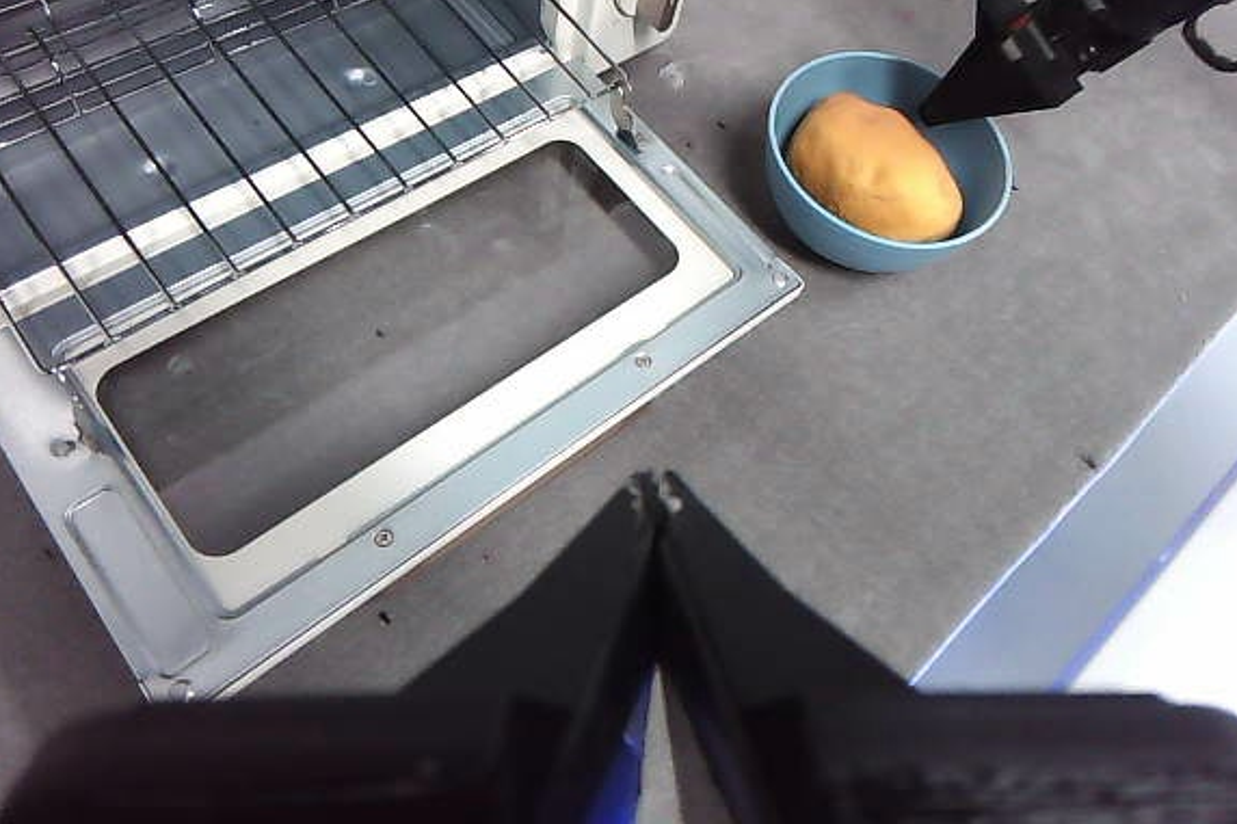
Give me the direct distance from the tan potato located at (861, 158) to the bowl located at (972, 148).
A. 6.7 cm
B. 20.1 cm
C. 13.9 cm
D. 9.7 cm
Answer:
A
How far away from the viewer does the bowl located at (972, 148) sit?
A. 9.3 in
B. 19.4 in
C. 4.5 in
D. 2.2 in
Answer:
B
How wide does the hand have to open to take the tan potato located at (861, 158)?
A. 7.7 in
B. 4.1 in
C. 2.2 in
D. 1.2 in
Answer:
C
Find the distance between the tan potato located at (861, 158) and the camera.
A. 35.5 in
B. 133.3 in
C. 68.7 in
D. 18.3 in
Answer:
D
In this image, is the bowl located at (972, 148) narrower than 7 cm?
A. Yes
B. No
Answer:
B
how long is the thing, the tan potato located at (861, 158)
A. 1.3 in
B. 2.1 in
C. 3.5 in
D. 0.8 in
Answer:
C
